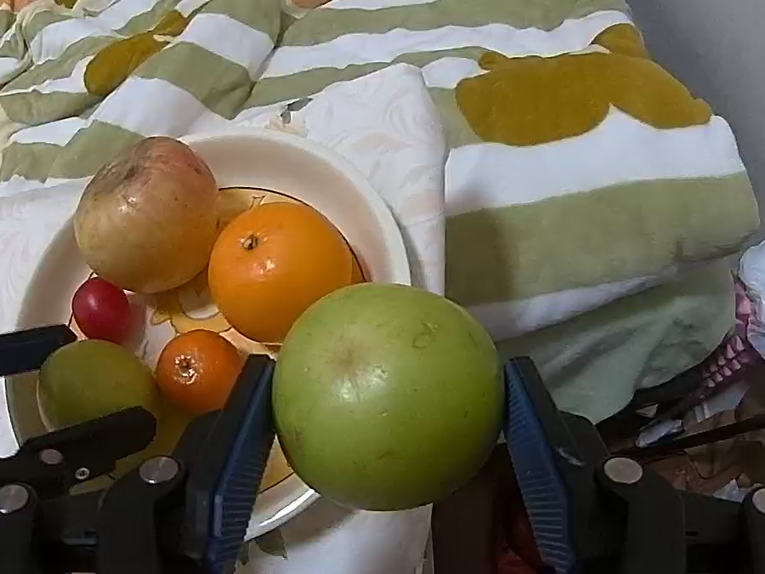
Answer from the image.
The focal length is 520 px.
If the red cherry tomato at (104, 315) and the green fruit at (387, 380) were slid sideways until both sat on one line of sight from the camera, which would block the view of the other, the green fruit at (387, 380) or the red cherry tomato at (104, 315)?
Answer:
The green fruit
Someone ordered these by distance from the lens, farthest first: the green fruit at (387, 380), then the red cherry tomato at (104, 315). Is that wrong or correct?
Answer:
Wrong
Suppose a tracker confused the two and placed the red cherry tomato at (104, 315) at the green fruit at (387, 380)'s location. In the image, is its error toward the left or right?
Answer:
Right
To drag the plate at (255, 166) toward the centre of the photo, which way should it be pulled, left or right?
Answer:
Right
